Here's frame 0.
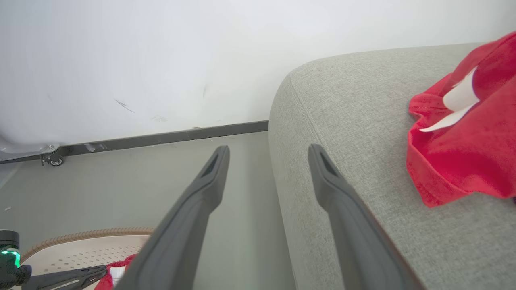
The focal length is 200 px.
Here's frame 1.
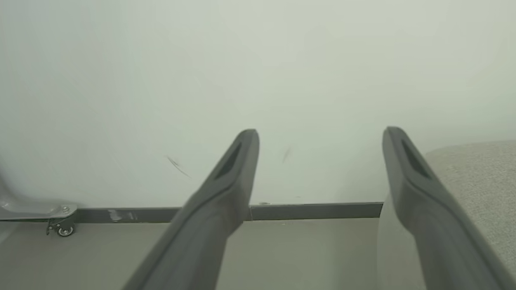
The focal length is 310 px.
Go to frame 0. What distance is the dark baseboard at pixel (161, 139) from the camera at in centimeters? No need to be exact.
Approx. 75 cm.
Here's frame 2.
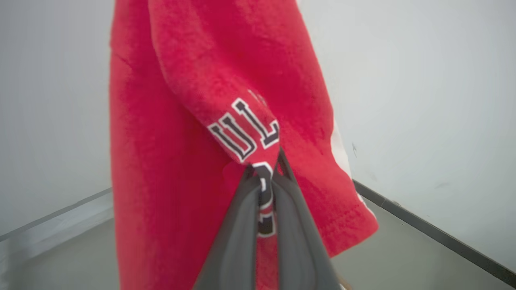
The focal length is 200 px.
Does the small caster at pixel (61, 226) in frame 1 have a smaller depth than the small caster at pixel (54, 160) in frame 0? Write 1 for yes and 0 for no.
0
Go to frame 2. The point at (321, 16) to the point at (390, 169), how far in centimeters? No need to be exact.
Approx. 57 cm.
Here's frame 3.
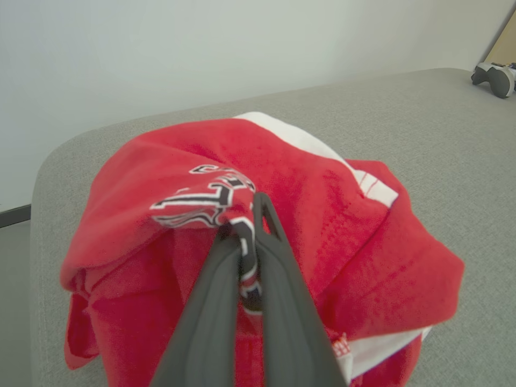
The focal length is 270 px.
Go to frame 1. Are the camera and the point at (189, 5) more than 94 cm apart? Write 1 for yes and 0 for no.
0
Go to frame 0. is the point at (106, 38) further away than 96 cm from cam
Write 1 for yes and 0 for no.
0
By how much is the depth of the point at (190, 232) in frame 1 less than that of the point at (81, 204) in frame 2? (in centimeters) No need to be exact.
51 cm.
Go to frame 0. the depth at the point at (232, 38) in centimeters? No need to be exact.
Approx. 54 cm.
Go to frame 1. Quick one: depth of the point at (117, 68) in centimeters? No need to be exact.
Approx. 71 cm.
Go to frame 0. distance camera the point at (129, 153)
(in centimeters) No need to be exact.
Approx. 74 cm.
